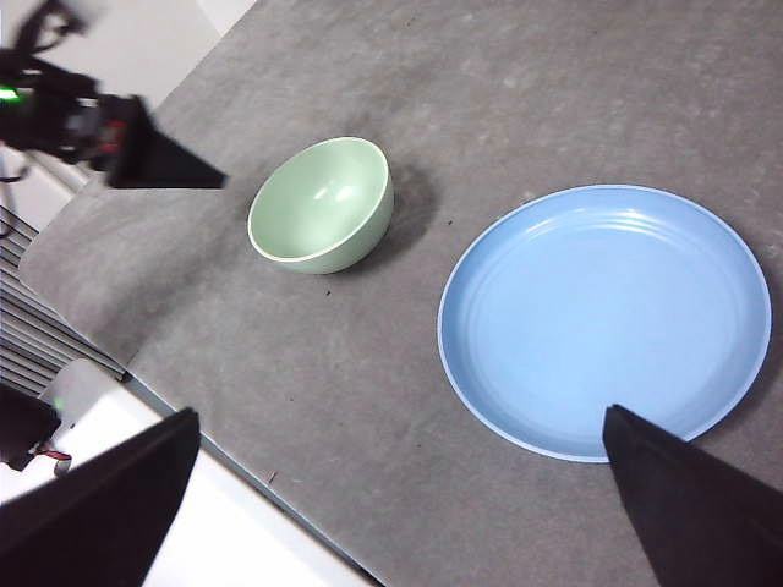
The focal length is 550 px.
Operator: Determine if the end effector, advanced 26 inches along its pointing direction, would still be short of the bowl seen at (321, 203). True or false?
Robot: false
Operator: How far must the jaws travel forward to reach the level of the plate seen at (606, 318)? Measure in inches.
Robot: 9
Operator: Tell me whether the bowl seen at (321, 203) is left or right of the end effector.
Robot: left
Operator: Does reaching the plate seen at (606, 318) mean moving the hand left or right?
Robot: right
